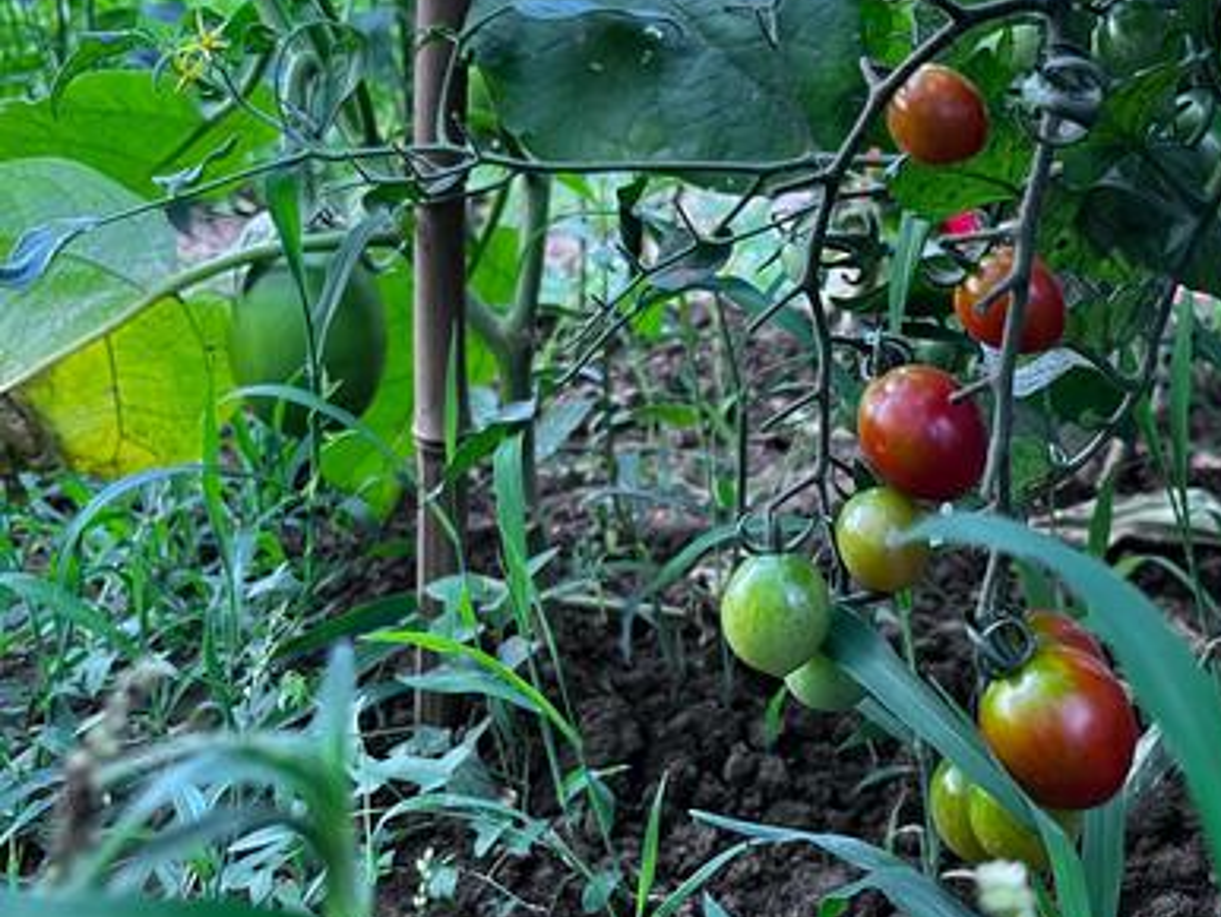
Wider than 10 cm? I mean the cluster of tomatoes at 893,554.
No
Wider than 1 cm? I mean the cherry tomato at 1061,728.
Yes
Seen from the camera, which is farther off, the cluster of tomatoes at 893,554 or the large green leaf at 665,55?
The large green leaf
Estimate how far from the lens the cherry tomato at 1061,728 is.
About 53.8 cm
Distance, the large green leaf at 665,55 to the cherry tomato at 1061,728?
About 28.1 cm
